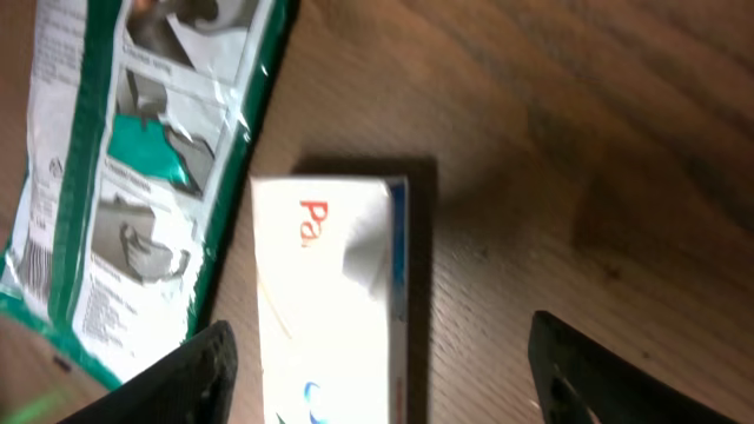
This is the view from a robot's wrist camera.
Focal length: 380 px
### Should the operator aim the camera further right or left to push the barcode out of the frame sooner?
right

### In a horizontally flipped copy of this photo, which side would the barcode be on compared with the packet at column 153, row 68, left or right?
right

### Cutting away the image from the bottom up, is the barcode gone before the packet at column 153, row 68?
yes

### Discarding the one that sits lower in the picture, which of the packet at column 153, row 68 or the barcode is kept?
the packet

